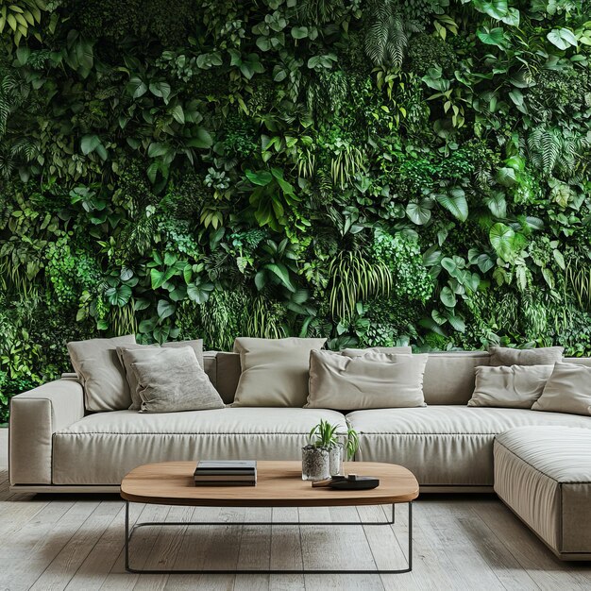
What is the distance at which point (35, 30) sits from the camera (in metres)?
5.21

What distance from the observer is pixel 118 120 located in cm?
520

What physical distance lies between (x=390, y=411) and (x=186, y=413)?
3.53 ft

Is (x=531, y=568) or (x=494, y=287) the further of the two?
(x=494, y=287)

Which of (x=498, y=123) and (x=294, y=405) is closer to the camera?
(x=294, y=405)

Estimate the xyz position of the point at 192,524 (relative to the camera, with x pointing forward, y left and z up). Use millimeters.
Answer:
(3193, 440, -975)

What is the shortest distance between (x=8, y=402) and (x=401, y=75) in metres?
3.60

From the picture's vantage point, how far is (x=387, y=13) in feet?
16.8

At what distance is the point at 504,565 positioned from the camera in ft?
8.82

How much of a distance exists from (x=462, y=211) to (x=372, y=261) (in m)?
0.69

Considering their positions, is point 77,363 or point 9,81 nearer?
point 77,363

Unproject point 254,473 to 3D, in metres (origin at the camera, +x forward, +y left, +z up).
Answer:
(2.77, 0.15, -0.66)

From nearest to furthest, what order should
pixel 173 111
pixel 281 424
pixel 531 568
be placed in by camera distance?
pixel 531 568 → pixel 281 424 → pixel 173 111

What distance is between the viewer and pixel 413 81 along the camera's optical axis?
203 inches

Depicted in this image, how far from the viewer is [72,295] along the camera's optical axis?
5211 mm

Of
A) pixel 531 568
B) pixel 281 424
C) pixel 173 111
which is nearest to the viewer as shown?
pixel 531 568

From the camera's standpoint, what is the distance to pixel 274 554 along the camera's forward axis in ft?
9.22

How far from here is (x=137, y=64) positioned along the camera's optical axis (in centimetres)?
517

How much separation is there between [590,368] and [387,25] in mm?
2668

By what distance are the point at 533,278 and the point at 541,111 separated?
115 cm

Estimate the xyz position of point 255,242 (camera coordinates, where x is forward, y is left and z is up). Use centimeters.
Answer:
(511, 27, 36)

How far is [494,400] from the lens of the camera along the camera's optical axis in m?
4.13

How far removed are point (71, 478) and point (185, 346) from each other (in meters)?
1.04
